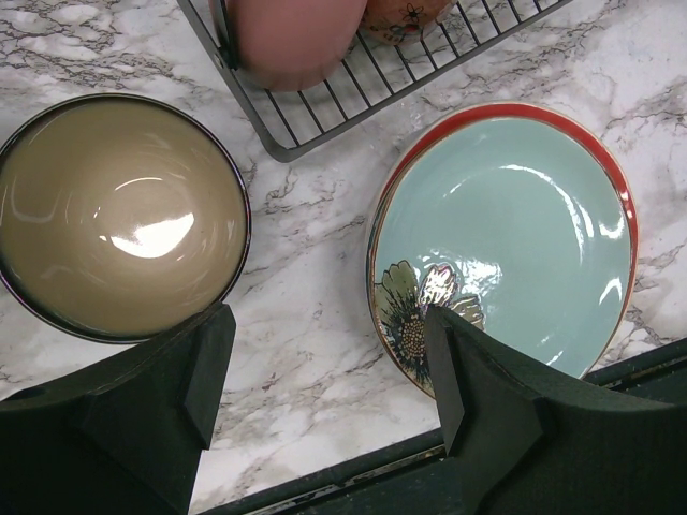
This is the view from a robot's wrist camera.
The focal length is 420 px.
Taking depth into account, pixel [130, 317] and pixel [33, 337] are 4.0 in apart.
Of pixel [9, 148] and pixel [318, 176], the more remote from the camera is pixel [318, 176].
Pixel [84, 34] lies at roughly 10.0 in from the camera.
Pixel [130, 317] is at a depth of 8.5 in.
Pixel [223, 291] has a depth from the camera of 8.7 in.
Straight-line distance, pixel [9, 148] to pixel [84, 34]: 4.2 in.
